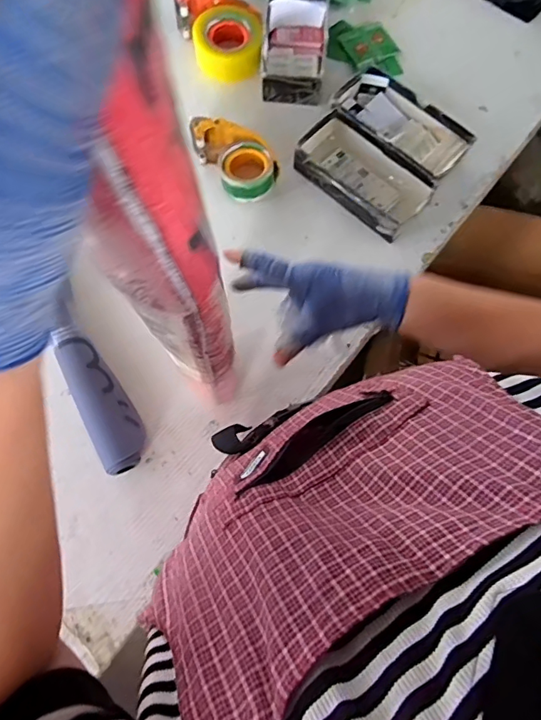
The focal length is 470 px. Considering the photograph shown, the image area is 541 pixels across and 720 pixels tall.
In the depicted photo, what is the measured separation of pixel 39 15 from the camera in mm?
98

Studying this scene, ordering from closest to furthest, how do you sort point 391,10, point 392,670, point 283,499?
point 392,670 → point 283,499 → point 391,10

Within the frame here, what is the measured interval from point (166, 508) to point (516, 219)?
1.031m

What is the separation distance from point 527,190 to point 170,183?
1.592 m

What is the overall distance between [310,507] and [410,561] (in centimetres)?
7.6

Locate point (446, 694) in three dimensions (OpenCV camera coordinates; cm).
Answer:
(6.5, 12.5, 17.5)

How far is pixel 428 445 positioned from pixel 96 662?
0.512 meters

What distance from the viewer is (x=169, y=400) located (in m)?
0.659

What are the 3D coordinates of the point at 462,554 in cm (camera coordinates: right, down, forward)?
(8.8, 9.0, 21.6)

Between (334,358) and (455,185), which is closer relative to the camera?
(334,358)

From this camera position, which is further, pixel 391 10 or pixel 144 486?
pixel 391 10

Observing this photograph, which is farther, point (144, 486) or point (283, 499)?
point (144, 486)

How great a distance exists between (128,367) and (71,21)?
23.47 inches

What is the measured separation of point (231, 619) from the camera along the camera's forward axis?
0.781 feet

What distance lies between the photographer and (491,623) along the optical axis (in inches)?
7.40

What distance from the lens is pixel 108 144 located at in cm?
15.1

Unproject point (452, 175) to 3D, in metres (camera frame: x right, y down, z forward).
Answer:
(0.300, -0.304, 0.773)

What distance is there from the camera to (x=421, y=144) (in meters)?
0.763

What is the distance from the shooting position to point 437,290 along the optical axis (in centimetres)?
41.9

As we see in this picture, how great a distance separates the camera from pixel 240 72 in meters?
0.796

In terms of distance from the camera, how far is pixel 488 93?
0.803 m

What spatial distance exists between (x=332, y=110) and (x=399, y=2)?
0.307 m

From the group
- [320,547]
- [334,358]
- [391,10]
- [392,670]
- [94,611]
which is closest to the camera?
[392,670]
